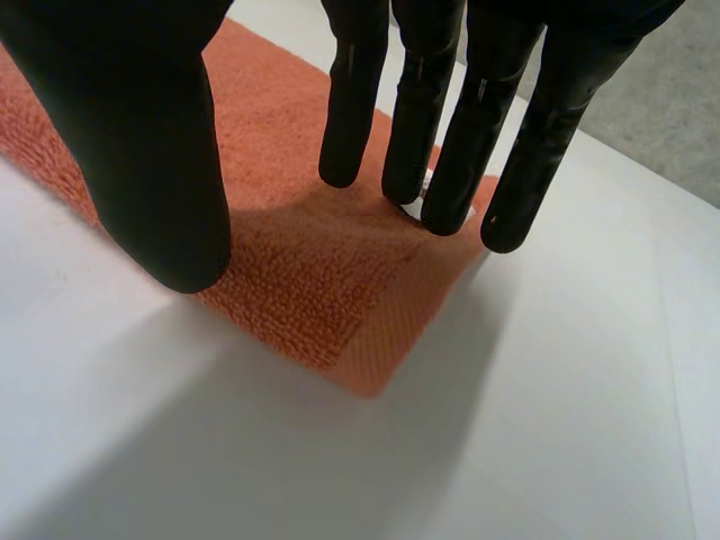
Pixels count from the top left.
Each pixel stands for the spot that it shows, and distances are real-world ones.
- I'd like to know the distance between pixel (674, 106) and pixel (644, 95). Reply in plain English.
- The distance separating pixel (674, 106) and pixel (644, 95) is roughly 3.4cm.
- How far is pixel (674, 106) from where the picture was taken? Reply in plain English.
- From the lens, pixel (674, 106) is about 50.0cm away.
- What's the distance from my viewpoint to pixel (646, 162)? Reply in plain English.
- The z-distance from the camera to pixel (646, 162) is 53.5cm.
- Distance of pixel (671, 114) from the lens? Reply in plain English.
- Seen from the camera, pixel (671, 114) lies at a depth of 50.4cm.
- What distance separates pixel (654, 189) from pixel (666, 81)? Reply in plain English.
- The vector from pixel (654, 189) to pixel (666, 81) has a length of 12.6cm.
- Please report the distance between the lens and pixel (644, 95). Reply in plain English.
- The distance between the camera and pixel (644, 95) comes out to 50.8cm.
